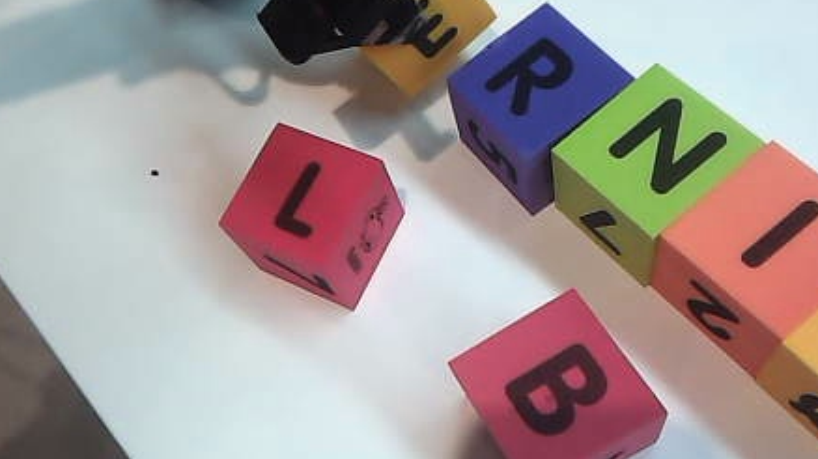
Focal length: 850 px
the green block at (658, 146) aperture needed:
6 centimeters
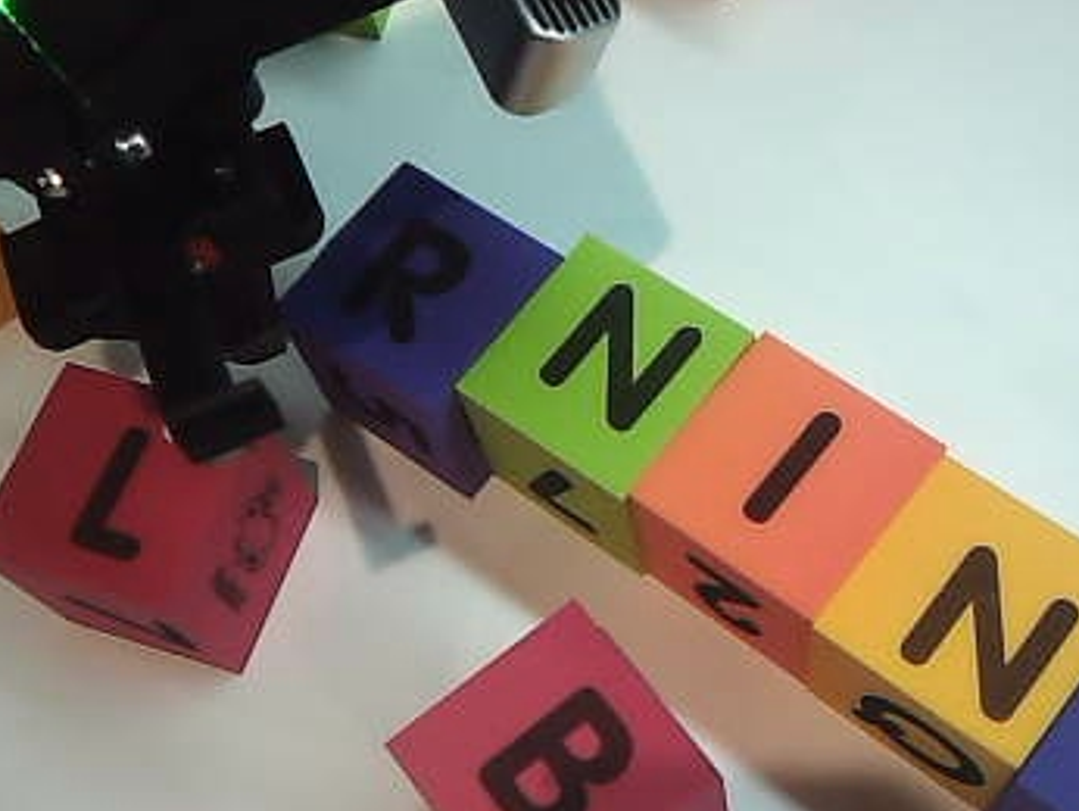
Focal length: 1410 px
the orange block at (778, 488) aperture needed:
5 centimeters
